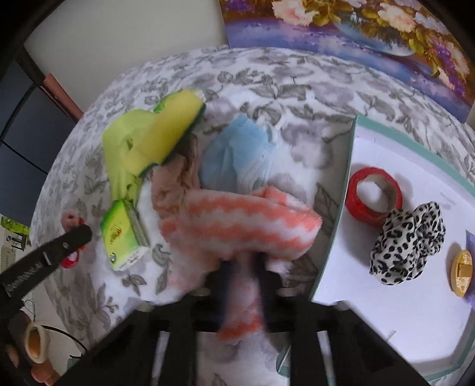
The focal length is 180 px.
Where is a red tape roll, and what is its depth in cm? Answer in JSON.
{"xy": [363, 213], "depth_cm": 12.1}
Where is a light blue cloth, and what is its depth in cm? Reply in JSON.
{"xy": [236, 162], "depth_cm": 15.1}
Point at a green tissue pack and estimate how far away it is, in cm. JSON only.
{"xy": [126, 243], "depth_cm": 14.9}
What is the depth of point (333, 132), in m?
0.170
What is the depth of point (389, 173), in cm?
13.8
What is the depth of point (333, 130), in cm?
17.0
